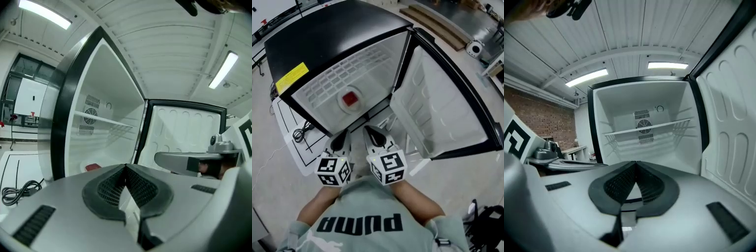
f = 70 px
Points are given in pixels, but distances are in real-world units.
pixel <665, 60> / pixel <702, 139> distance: 8 feet.
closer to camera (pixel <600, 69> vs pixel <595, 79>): Pixel <600, 69>.
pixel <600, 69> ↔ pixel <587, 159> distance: 11 feet.
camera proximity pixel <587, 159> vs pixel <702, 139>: Pixel <702, 139>.
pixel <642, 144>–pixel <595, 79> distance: 9 feet.
